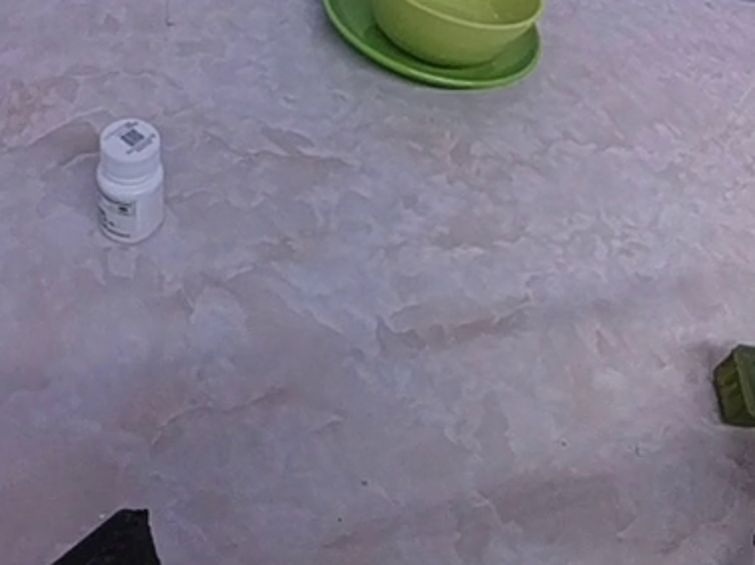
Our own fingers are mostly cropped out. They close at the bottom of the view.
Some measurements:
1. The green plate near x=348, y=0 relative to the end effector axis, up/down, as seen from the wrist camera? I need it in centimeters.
1.1 up
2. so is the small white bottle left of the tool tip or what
yes
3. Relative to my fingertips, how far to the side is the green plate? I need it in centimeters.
6.4 left
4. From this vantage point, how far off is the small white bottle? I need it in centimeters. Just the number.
26.2
